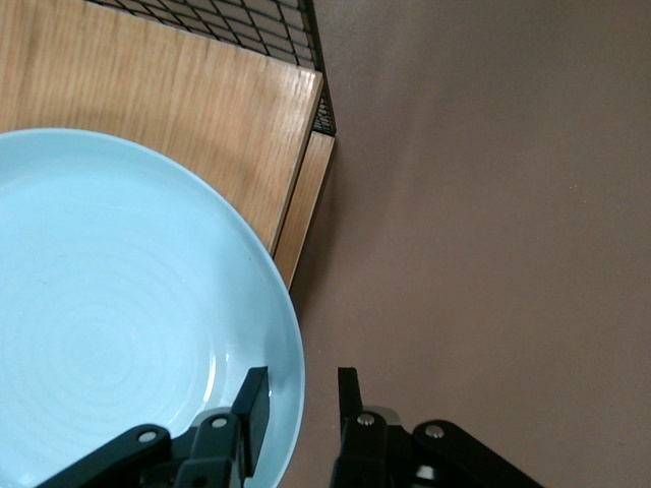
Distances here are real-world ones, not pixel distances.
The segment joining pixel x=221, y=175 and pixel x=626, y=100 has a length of 31.4 centimeters.
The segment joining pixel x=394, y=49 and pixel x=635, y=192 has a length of 21.8 centimeters.
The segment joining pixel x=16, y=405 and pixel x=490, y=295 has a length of 30.8 centimeters.
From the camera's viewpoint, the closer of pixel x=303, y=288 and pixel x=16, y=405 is pixel x=16, y=405.
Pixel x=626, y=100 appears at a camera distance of 29.6 centimeters.
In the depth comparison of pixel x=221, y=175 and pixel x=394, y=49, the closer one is pixel x=221, y=175.
